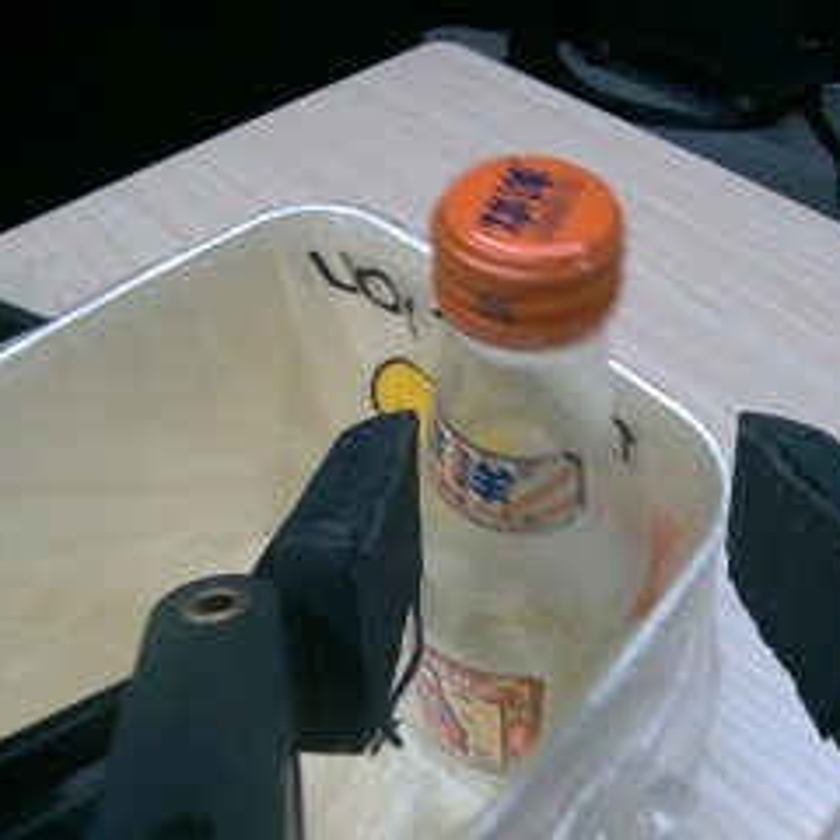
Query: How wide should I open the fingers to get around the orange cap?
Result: 28 mm.
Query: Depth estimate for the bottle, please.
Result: 139 mm.
